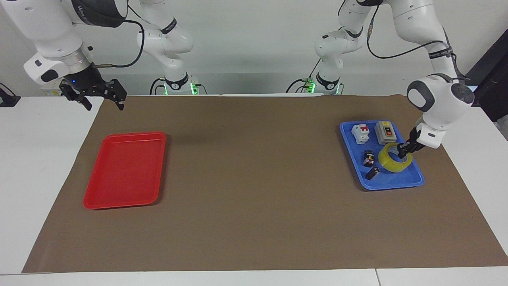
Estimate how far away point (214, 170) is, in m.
0.99
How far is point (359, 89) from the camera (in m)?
2.08
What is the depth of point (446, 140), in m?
1.11
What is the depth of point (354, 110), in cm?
120.0
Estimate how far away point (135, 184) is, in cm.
94.7
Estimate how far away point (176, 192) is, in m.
0.93
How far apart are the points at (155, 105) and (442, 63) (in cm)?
118.8
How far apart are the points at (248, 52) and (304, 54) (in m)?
0.41
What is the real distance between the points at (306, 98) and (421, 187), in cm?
63.2
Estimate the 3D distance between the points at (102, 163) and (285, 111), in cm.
83.3
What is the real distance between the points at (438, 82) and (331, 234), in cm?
59.7
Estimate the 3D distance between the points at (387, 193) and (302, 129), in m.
0.43
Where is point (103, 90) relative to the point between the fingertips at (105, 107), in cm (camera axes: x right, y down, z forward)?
4.1, -3.4, -7.7
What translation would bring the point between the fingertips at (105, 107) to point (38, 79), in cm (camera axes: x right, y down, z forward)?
-2.1, -3.1, -19.9
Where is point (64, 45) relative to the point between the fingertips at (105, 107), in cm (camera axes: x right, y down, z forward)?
4.3, -9.7, -21.2
